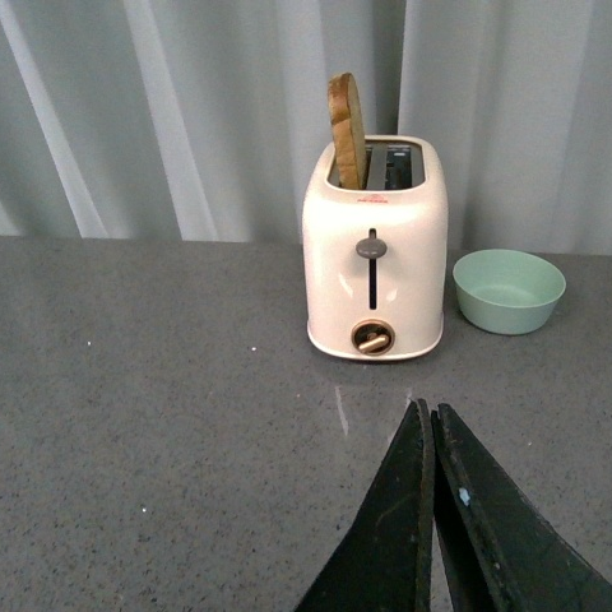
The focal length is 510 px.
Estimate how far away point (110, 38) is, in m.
0.584
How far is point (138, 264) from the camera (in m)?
0.676
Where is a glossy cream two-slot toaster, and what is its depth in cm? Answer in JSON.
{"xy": [375, 255], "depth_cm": 39.2}
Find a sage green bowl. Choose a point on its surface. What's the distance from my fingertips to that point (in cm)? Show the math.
Where the fingertips would meet: pixel (425, 420), depth ≈ 10.2 cm
Sage green bowl: pixel (508, 291), depth ≈ 60.5 cm
Forward = object depth - fingertip depth = 60.5 - 10.2 = 50.3 cm
Right of the fingertips ≈ 14.2 cm
Down from the fingertips ≈ -4.7 cm
Distance = √(forward² + right² + down²) = √(50.3² + 14.2² + (-4.7)²) = 52.5 cm
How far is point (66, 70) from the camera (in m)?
0.594
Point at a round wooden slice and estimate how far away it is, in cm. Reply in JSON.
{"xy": [346, 131], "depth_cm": 44.8}
